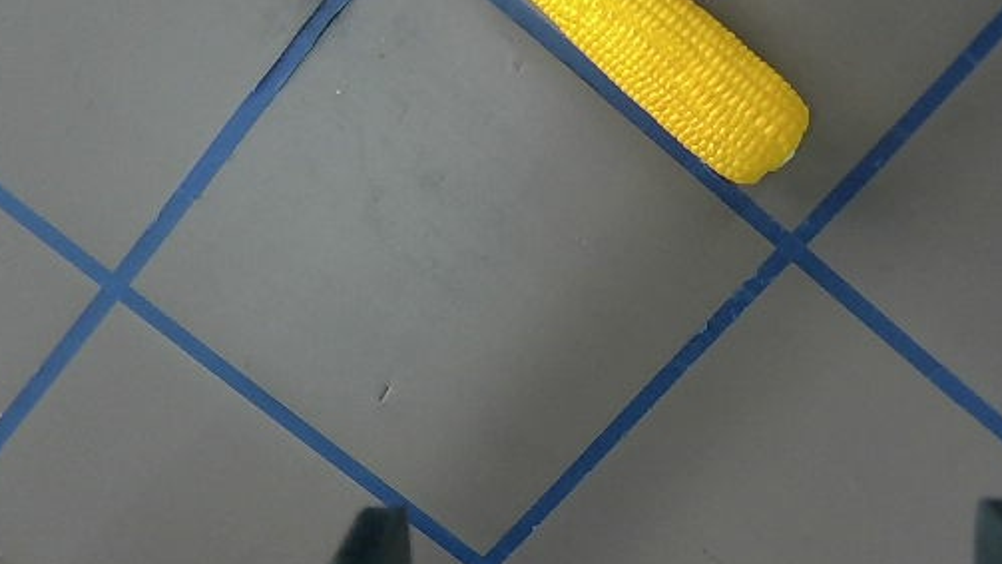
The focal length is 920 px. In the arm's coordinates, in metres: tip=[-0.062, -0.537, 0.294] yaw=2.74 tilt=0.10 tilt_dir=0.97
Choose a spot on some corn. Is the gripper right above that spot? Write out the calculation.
Corn: at (680, 64)
Going straight down, the gripper lands at: (650, 188)
Error right in the image ≈ 0.011 m
Error up in the image ≈ 0.062 m
Image right, in the arm's axes = (cos(yaw), sin(yaw)) = (cos(2.74), sin(2.74)) = (-0.920, 0.391)
Image up, in the arm's axes = (-sin(yaw), cos(yaw)) = (-0.391, -0.920)
Move = error right * image right + error up * image up = 0.011 * (-0.920, 0.391) + 0.062 * (-0.391, -0.920) = (-0.034, -0.053) m
New position = tip + move = (-0.062, -0.537) + (-0.034, -0.053) = (-0.096, -0.590) m
Length of the move = sqrt((-0.034)^2 + (-0.053)^2) = 0.063 m
Lined up (within 0.02 m)? 0.063 >= 0.02, so no
